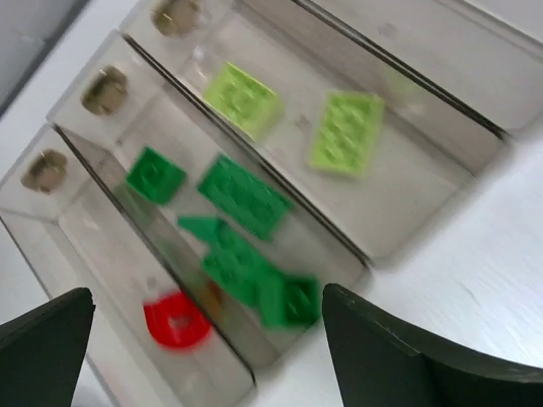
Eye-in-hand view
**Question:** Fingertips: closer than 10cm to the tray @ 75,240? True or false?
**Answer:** False

